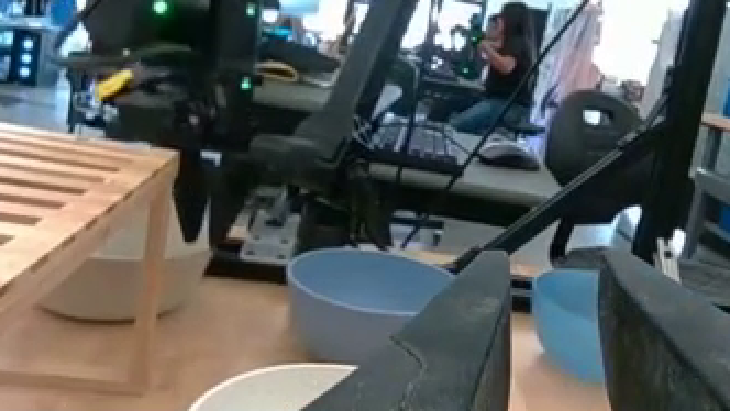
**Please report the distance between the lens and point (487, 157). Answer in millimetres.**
around 1285 millimetres

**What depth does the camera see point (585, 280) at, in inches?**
around 27.2 inches

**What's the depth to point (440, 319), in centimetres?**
around 8.2 centimetres

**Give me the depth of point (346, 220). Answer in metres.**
around 0.784 metres

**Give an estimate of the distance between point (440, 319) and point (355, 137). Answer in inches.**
around 26.6 inches

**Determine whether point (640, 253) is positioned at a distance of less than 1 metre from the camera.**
yes

